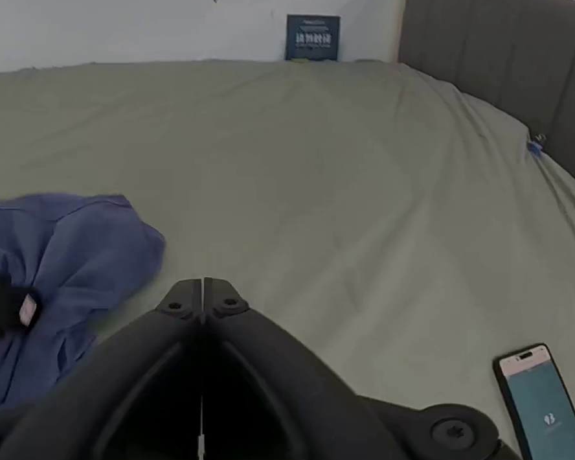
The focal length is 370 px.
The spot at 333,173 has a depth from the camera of 53.0 centimetres.
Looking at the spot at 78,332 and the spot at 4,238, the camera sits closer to the spot at 78,332.
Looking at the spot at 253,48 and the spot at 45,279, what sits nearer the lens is the spot at 45,279.
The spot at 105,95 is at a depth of 67.1 centimetres.
